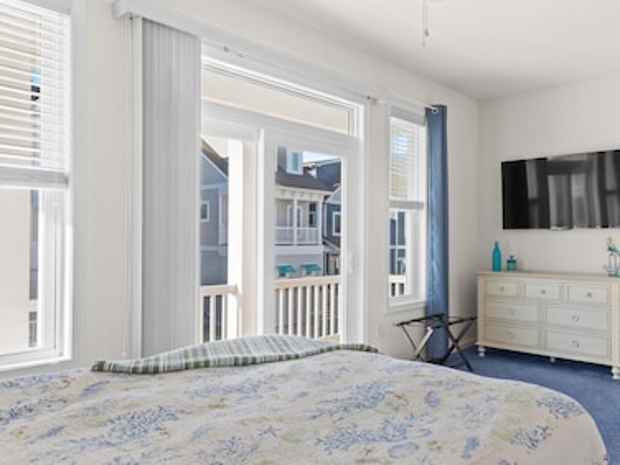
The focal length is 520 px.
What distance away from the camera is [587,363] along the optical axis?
14.5 feet

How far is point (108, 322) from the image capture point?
9.06 feet

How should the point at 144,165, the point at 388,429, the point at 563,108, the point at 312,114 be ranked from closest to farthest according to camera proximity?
the point at 388,429
the point at 144,165
the point at 312,114
the point at 563,108

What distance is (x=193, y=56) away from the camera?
3005 mm

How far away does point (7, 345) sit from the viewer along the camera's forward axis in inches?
104

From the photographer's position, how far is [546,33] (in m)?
3.59

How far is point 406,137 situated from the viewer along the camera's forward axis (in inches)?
188

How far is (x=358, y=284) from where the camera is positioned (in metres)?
4.14

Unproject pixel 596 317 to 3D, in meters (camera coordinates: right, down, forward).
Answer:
(2.43, 0.72, 4.12)

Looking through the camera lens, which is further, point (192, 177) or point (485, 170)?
point (485, 170)

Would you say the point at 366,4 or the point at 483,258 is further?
the point at 483,258

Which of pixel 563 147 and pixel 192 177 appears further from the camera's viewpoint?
pixel 563 147

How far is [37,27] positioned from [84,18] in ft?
0.66

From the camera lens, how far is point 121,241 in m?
2.80

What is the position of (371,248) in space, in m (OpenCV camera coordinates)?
(0.51, 0.13, 4.20)

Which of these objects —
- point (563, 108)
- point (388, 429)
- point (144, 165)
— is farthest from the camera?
point (563, 108)

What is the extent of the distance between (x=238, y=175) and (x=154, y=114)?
833 millimetres

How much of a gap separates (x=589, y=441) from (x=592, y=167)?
3869 millimetres

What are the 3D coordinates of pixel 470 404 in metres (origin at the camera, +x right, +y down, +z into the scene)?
(0.44, 0.47, 1.39)

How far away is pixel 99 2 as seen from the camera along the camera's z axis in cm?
274

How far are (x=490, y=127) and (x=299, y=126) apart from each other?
8.45 feet

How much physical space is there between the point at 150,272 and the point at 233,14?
162cm

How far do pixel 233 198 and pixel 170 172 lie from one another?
724 mm
